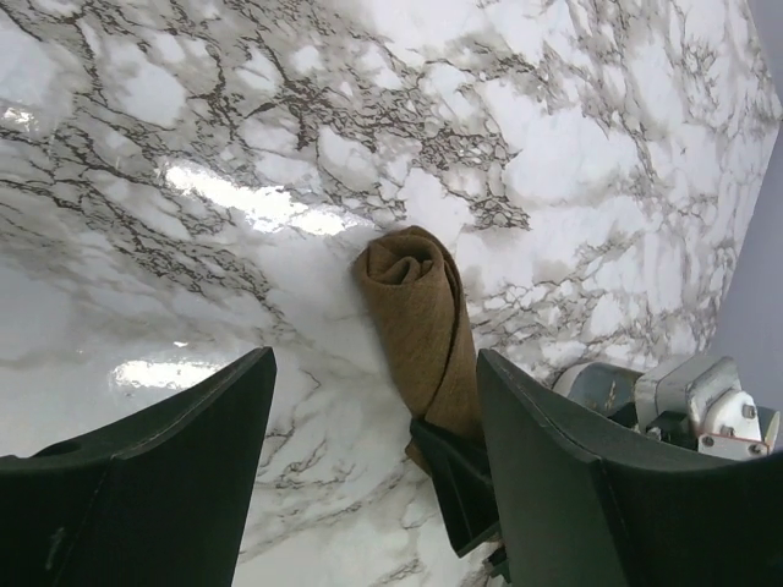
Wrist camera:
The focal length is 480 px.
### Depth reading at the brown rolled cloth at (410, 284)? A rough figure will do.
9 in

